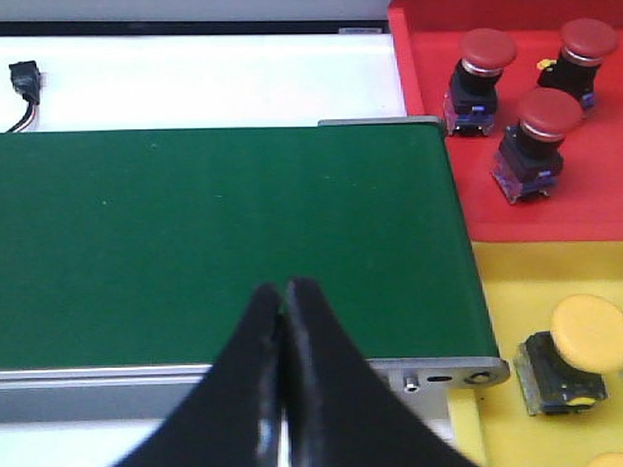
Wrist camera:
does the red tray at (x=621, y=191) fall within 0.21 m of gripper tips
Reply YES or NO.
NO
What's the left-right separation from the fingertips to the yellow button at (x=593, y=335) in m?
Right by 0.138 m
Where along the depth axis is the yellow button at (x=593, y=335), counting from the camera in m?
0.284 m
